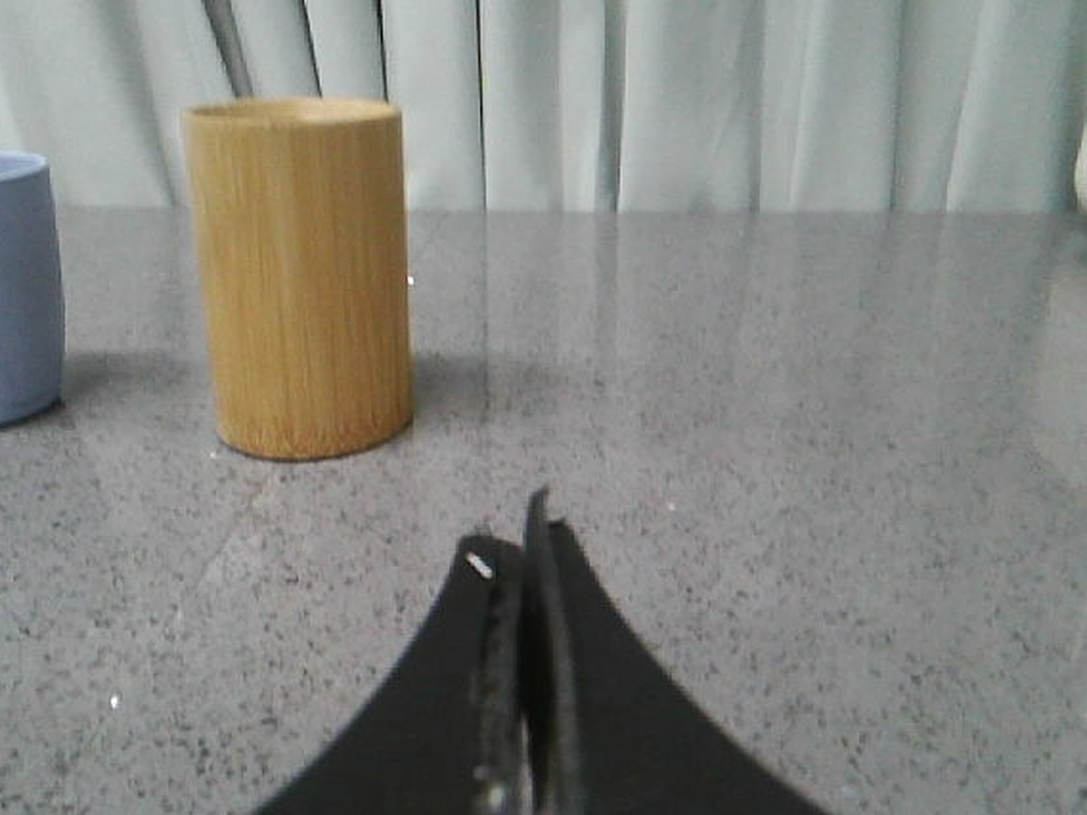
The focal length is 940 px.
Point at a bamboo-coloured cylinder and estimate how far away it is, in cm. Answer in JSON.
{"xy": [297, 176], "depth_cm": 32.5}
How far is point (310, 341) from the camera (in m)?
0.347
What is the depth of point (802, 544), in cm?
30.7
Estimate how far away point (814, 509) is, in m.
0.326
